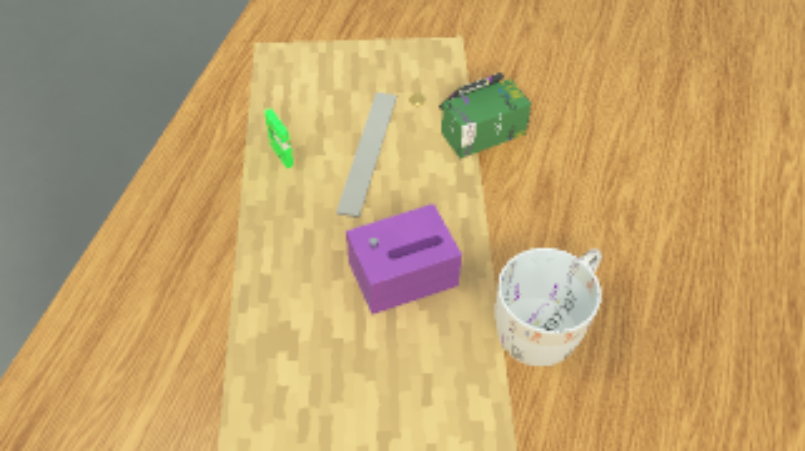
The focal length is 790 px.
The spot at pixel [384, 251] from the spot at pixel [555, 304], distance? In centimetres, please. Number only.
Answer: 17.1
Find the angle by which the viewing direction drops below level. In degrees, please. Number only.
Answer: 52
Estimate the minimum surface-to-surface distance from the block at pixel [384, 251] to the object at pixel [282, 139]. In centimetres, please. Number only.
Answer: 14.3
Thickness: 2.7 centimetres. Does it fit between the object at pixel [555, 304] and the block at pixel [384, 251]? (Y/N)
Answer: Y
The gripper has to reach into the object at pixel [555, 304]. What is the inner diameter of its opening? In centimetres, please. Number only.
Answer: 8.4
